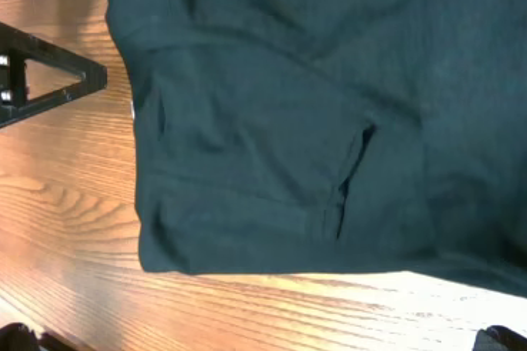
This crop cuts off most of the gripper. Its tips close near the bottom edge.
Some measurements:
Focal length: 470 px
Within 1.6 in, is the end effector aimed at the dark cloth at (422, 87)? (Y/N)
N

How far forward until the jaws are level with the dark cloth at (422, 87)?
Close to 162 mm.

